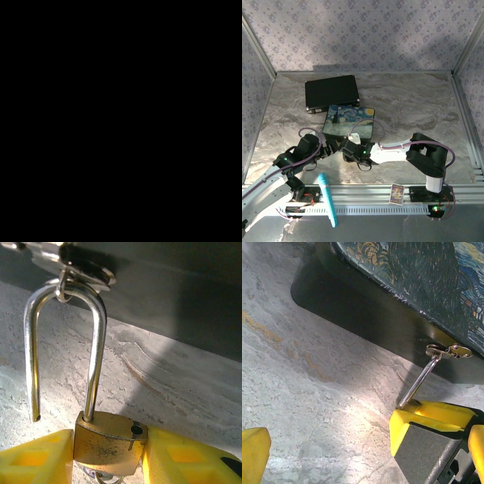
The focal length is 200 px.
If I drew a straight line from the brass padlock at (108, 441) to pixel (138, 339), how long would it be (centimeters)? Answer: 5.3 centimetres
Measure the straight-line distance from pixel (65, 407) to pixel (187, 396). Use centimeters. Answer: 6.5 centimetres
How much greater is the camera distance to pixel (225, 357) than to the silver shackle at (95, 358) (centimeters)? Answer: 2.2 centimetres
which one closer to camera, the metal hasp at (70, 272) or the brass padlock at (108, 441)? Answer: the metal hasp
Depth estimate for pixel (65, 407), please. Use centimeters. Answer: 11.0 centimetres
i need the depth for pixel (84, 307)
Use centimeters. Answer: 11.0 centimetres
